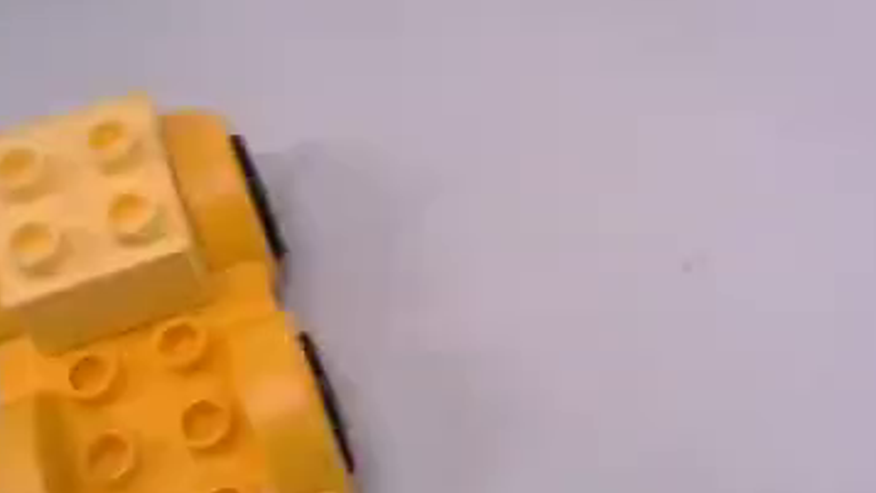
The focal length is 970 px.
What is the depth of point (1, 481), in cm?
14.8
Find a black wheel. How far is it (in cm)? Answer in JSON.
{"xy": [241, 150], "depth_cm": 18.8}
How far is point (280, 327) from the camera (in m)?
0.163
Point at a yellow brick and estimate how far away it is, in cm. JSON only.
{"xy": [89, 241], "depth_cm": 16.0}
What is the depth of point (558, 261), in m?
0.201
